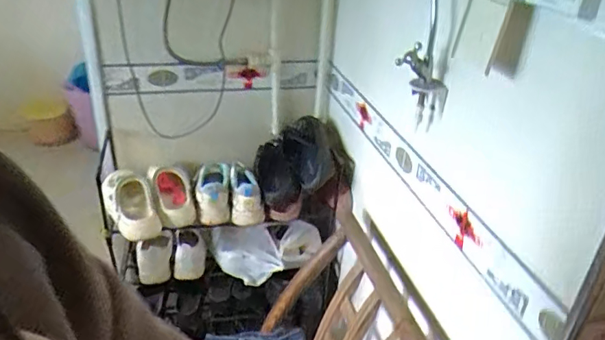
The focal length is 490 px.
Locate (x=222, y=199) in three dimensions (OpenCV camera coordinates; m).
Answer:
(-0.192, 0.070, 1.185)

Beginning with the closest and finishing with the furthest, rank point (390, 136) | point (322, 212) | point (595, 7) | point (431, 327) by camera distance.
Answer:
point (595, 7) < point (431, 327) < point (390, 136) < point (322, 212)

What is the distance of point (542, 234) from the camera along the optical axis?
1.29m

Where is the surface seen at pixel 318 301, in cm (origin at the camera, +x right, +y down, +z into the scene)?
(4.5, 36.7, 137.7)

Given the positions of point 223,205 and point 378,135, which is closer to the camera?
point 378,135

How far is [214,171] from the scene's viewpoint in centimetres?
129.8

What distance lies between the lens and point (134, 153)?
1.43 metres

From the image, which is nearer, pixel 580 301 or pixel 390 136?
pixel 580 301

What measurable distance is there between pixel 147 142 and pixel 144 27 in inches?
13.86

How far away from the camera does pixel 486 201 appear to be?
49.27 inches

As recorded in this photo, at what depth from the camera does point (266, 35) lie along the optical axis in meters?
1.30

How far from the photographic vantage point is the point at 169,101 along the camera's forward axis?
1.21 meters

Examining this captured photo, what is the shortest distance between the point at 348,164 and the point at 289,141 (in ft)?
0.56

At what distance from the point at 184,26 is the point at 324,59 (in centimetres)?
44.8

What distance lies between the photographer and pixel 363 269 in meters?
1.00

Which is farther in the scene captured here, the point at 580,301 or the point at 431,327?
the point at 431,327

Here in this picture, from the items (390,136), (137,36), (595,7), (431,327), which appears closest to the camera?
(595,7)

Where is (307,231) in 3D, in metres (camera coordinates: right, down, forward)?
(0.013, 0.161, 1.291)

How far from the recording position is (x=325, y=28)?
1.43 meters

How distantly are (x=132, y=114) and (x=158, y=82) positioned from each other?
0.449 feet

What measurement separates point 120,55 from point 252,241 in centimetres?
55.3

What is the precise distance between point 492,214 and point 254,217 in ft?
2.04

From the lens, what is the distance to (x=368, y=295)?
97.0 centimetres
